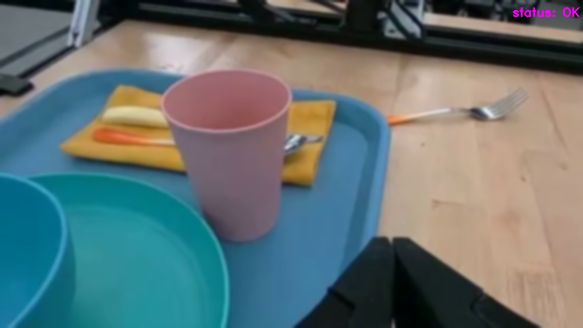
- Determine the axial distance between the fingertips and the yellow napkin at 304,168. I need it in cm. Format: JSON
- {"value_cm": 27.3}
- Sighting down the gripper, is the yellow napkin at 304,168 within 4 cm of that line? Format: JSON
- {"value": false}
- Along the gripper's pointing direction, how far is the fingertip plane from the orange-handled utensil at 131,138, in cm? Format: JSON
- {"value_cm": 30.2}
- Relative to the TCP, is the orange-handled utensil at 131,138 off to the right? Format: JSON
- {"value": false}
